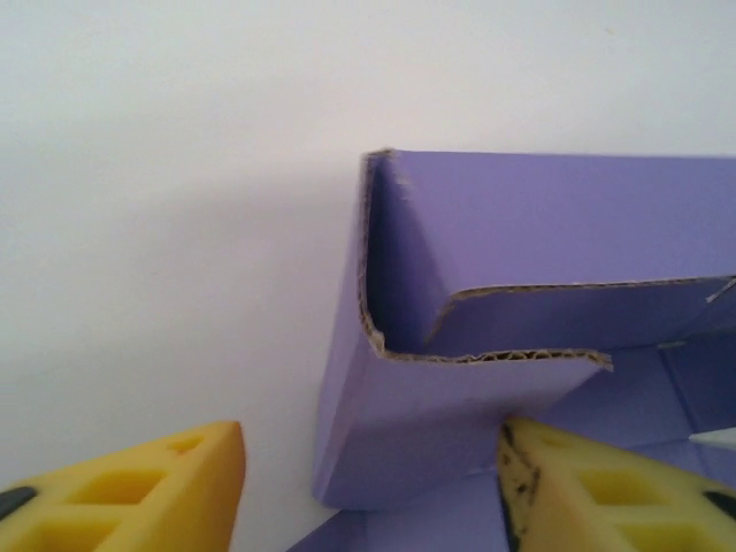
Operator: Depth to the white worktop @ (151,173), please.
Robot: 18.9 centimetres
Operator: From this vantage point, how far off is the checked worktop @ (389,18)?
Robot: not in view
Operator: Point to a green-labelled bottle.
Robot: not found
Operator: Can you tell how far the paper box @ (460,230) is from the camera?
Robot: 7.3 centimetres
